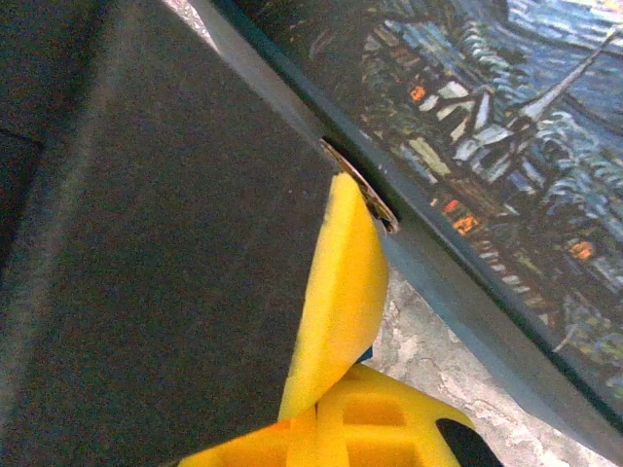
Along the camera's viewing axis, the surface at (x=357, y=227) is 2.3 inches out.
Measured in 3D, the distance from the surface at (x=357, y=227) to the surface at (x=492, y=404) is 4.2 inches.
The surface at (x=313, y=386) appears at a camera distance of 2.1 inches.
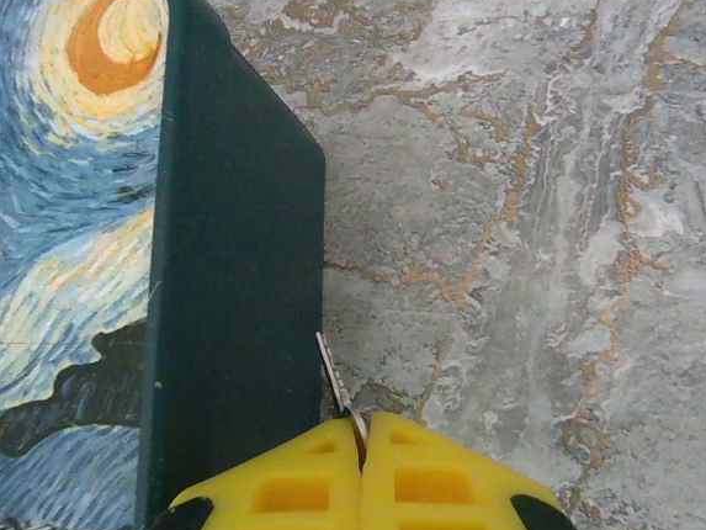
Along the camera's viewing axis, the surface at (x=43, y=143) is 3.1 inches out.
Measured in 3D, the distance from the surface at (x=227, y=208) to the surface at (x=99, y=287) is 1.0 inches.
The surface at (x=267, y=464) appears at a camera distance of 2.9 inches.
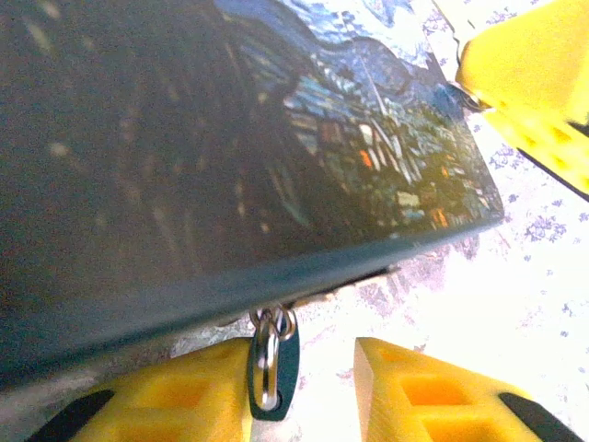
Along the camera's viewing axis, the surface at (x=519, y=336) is 13.1 inches out.
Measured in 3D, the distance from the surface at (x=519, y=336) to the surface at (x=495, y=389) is 12.8 inches.
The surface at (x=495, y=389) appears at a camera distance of 2.5 inches.
